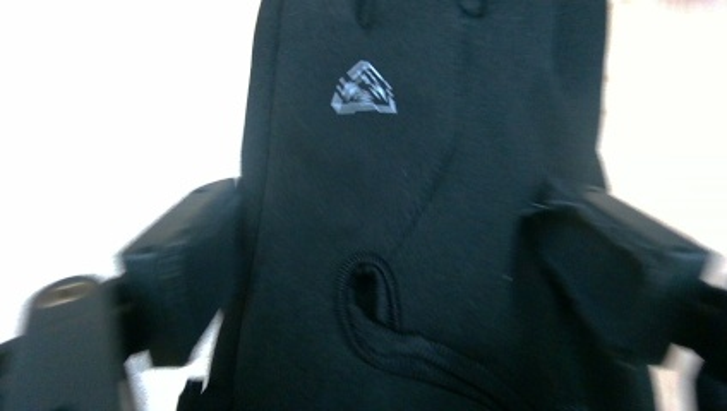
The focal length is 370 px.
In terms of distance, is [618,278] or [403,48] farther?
[403,48]

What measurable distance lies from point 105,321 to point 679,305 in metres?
0.10

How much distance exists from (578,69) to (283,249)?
5.04 inches

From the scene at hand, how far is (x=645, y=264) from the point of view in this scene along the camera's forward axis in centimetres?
6.8

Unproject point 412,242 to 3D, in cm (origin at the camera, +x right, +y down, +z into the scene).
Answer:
(1.5, 1.1, 11.6)

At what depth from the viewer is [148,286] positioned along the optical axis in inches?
2.65

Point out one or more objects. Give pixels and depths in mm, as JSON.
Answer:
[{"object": "glove", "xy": [412, 213], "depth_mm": 119}, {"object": "silver triangular logo", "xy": [366, 88], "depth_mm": 127}]

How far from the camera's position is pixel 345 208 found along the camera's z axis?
0.12 m

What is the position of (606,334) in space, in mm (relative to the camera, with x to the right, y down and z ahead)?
(50, 27, 76)

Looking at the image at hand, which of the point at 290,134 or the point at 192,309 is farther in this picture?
the point at 290,134

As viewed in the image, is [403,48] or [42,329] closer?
[42,329]

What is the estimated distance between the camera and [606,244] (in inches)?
3.02

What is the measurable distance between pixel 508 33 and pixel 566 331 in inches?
4.29

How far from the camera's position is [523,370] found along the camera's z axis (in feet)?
0.33

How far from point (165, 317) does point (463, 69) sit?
0.396ft

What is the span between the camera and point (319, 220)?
0.12m

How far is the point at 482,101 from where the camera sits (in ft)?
0.43

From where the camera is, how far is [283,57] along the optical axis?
12.7cm
